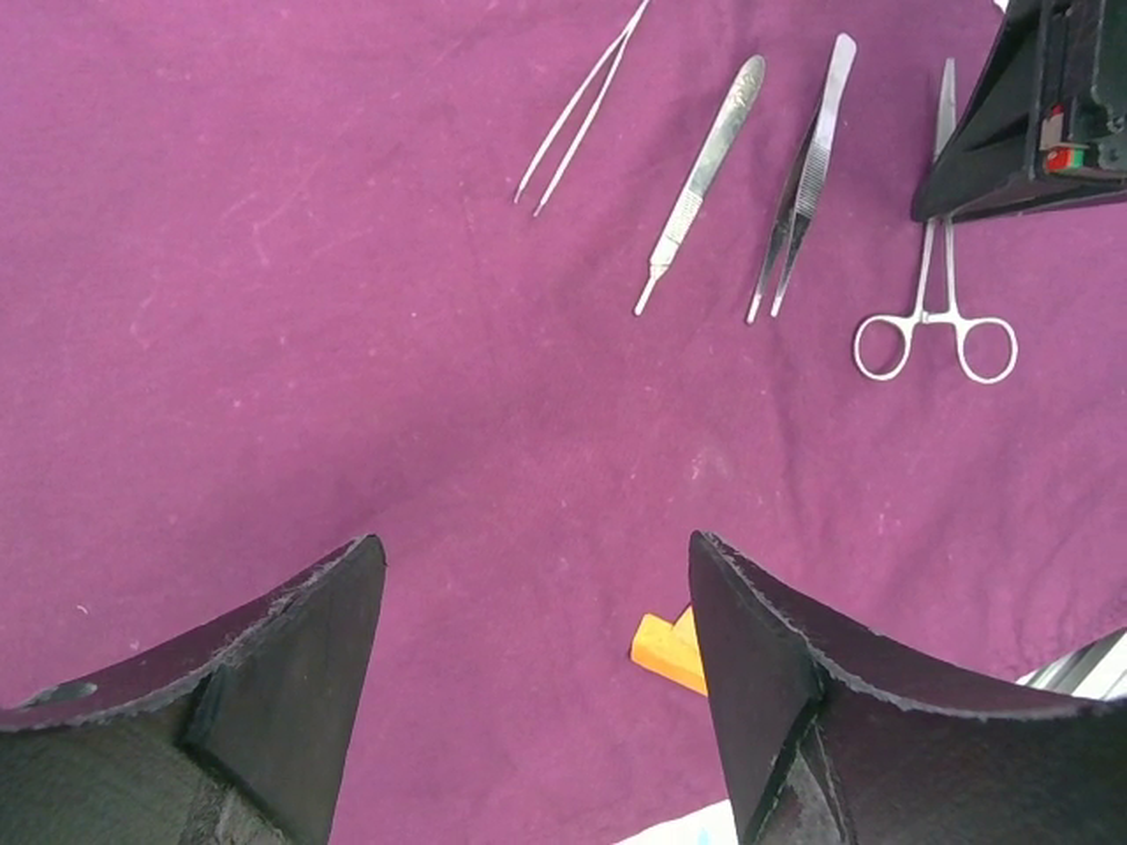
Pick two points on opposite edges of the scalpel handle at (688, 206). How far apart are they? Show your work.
True span ≈ 12.1 cm
Endpoints: (637, 314), (760, 57)
Span in pixels = √((760 − 637)² + (314 − 57)²) = 285 px
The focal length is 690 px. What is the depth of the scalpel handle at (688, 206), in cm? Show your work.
Depth = focal length × true span ÷ span in pixels = 690 × 12.1 ÷ 285 = 29.3 cm
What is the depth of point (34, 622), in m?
0.22
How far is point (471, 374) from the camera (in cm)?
25.5
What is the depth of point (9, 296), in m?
0.21
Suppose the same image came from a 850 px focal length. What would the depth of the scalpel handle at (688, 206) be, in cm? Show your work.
Depth = focal length × true span ÷ span in pixels = 850 × 12.1 ÷ 285 = 36.1 cm
